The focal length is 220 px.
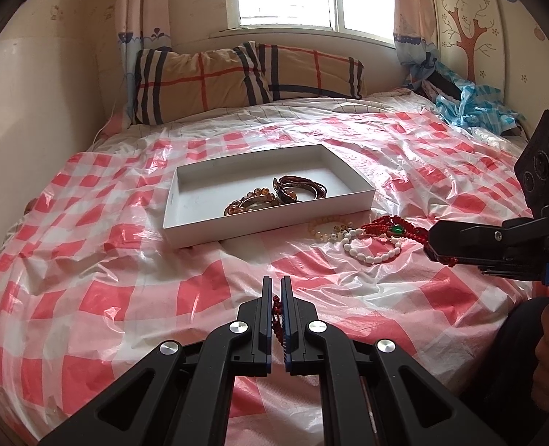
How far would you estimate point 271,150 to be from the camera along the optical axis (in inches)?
16.06

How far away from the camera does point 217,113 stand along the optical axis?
0.853 m

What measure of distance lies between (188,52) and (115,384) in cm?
127.0

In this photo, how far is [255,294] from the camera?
0.578ft

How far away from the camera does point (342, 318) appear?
0.488 ft

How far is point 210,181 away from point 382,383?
39.1 centimetres

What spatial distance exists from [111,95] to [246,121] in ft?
2.806

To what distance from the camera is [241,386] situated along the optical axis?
11.8 cm

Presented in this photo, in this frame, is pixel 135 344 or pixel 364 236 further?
pixel 364 236

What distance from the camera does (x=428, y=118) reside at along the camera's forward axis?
2.271 feet

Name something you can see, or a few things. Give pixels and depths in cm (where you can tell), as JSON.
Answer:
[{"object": "white box", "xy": [186, 223]}, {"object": "amber bead bracelet", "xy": [251, 201]}, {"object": "plastic cover", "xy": [129, 280], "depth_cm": 21.4}, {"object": "white beads", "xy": [371, 251], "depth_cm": 24.0}, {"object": "dark red cord", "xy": [276, 316]}]

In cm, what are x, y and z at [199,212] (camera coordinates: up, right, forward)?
(1.6, -11.3, 32.2)

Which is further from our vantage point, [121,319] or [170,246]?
[170,246]

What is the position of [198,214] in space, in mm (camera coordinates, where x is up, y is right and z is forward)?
(12, -112, 317)

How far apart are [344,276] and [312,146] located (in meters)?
0.296

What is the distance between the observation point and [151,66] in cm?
70.1

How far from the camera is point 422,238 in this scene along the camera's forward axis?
102 mm

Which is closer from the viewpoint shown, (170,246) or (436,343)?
(436,343)
